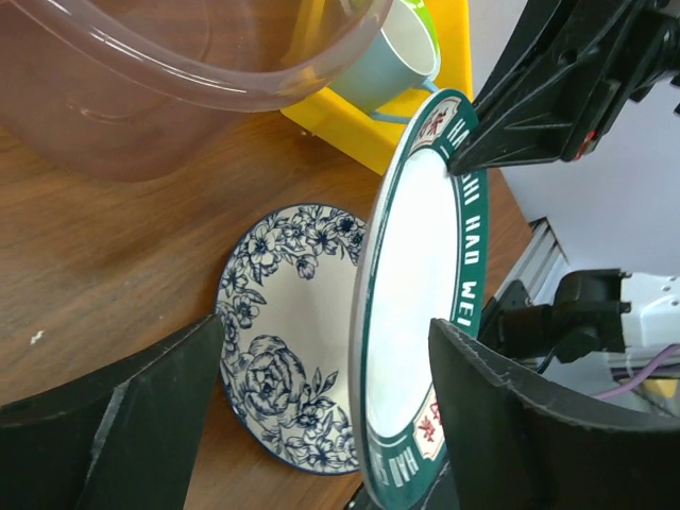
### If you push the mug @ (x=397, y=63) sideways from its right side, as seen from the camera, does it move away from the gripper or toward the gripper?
toward the gripper

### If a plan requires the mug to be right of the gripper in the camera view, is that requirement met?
yes

